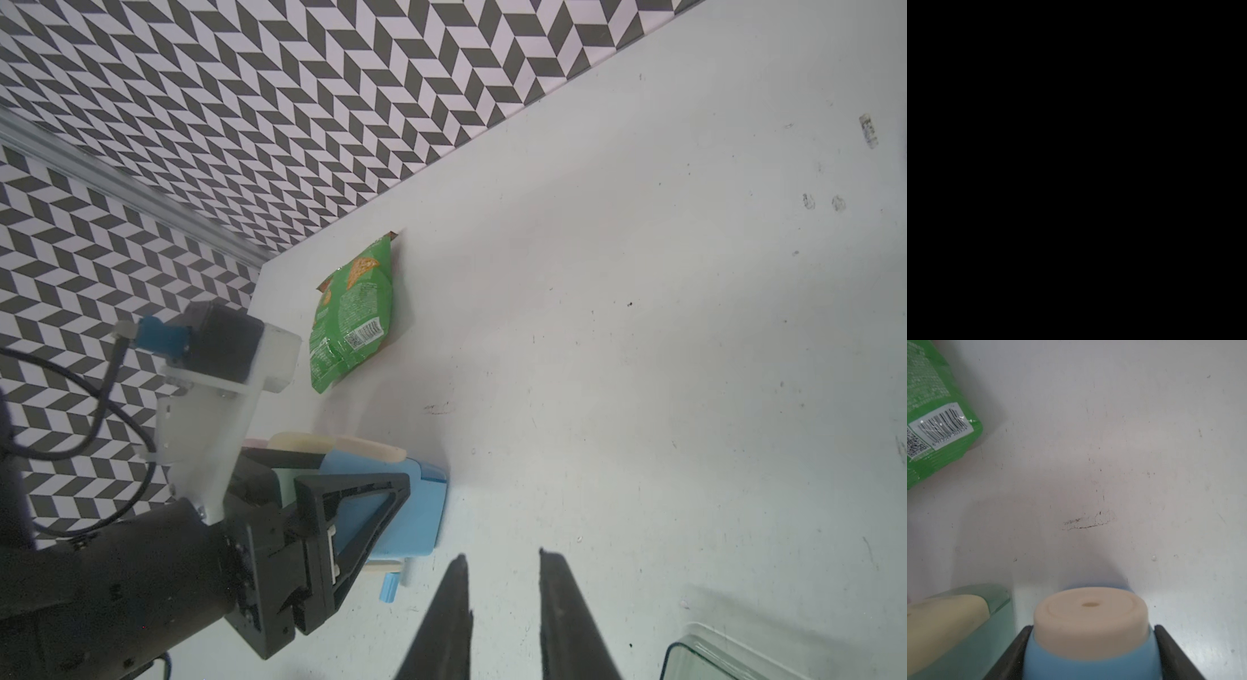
[request] What direction, left or right, puts the gripper in line with the translucent green sharpener at (919, 637)?
(a) left (b) right
[reply] (a)
[request] If I'm looking through this camera, how far away is the translucent green sharpener at (919, 637)?
(a) 24.3 cm (b) 42.7 cm (c) 7.9 cm (d) 13.8 cm
[reply] (c)
